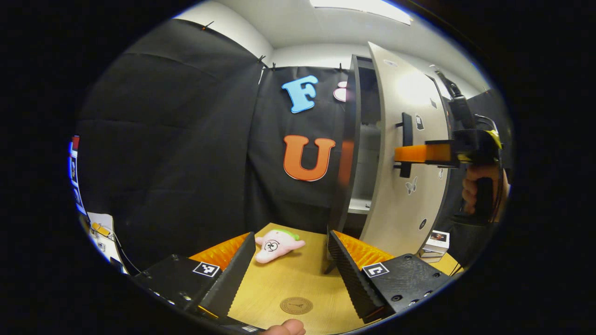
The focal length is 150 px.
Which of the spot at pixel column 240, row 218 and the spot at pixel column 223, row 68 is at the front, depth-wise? spot at pixel column 223, row 68
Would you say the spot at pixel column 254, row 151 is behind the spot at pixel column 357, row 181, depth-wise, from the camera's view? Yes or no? yes
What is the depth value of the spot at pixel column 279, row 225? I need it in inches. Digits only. 33.9
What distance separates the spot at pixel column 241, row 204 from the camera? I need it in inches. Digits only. 34.8
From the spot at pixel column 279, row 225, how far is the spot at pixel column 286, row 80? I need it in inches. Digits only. 44.2
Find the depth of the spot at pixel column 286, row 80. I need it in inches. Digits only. 35.2
